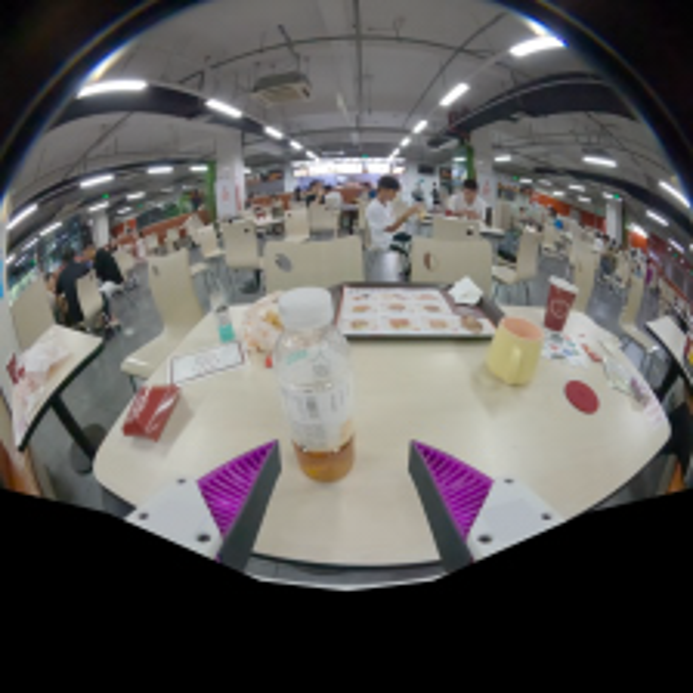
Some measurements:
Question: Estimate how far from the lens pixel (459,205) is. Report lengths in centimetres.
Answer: ~261.5 centimetres

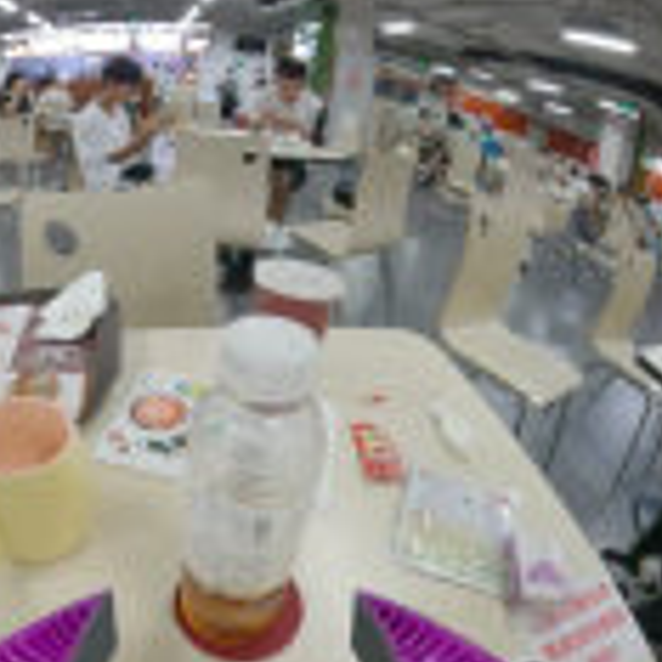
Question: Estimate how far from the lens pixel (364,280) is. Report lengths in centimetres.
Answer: ~316.8 centimetres

